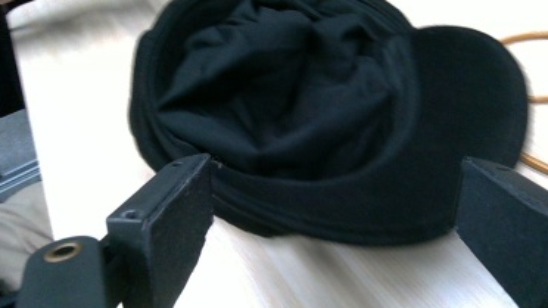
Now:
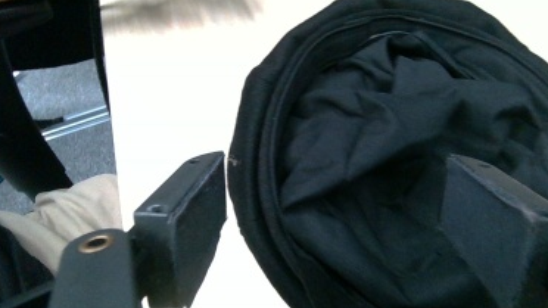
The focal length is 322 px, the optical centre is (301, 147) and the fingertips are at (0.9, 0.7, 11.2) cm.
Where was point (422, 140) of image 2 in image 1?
[270, 50]
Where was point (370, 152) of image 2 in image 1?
[223, 58]
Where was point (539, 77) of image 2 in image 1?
[378, 9]
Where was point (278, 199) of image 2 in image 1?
[155, 105]
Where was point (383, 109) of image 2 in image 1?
[233, 31]
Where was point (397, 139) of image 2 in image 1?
[244, 47]
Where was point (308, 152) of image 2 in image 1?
[180, 72]
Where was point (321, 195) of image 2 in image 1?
[187, 94]
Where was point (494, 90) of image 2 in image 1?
[339, 20]
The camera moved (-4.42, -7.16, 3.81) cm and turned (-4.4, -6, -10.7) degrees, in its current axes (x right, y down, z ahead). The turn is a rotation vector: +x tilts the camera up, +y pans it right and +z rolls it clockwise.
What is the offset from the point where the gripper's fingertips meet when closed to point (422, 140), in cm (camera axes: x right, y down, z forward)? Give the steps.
Match in image 1: (270, 50)
Lens distortion: small
Without the rotation = (270, 50) rotated by (4.4, 6, 10.7) degrees = (325, 22)
Parallax in y = 22 - 140 = -118 px
Pixels from centre = 22 - 147 = -125 px
Depth = (focal length * move down - pixels from centre * move ahead) / parallax = (322 * (-7.16) - (-125) * 3.81) / (-118) = (-2305.52 - (-476.25)) / (-118) = -1829.27 / (-118) = 15.5 cm
Right of the camera = (x - centre x) * depth / focal length = (422 - 301) * 15.5 / 322 = 5.8 cm
Down from the camera = (y - centre y) * depth / focal length = (140 - 147) * 15.5 / 322 = -0.3 cm
Offset = (right, down, depth) - fingertips = (5.8, -0.3, 15.5) - (0.9, 0.7, 11.2) = (4.9, -1.0, 4.3) cm
Would the fingertips close on that exact spot? no
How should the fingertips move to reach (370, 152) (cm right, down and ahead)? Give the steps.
Match in image 1: (223, 58)
Lens distortion: small
Without the rotation = (223, 58) rotated by (4.4, 6, 10.7) degrees = (276, 23)
Parallax in y = 23 - 152 = -129 px
Pixels from centre = 23 - 147 = -124 px
Depth = (focal length * move down - pixels from centre * move ahead) / parallax = (322 * (-7.16) - (-124) * 3.81) / (-129) = (-2305.52 - (-472.44)) / (-129) = -1833.08 / (-129) = 14.2 cm
Right of the camera = (x - centre x) * depth / focal length = (370 - 301) * 14.2 / 322 = 3.0 cm
Down from the camera = (y - centre y) * depth / focal length = (152 - 147) * 14.2 / 322 = 0.2 cm
Offset = (right, down, depth) - fingertips = (3.0, 0.2, 14.2) - (0.9, 0.7, 11.2) = (2.1, -0.5, 3.0) cm
Would the fingertips close on that exact spot? no
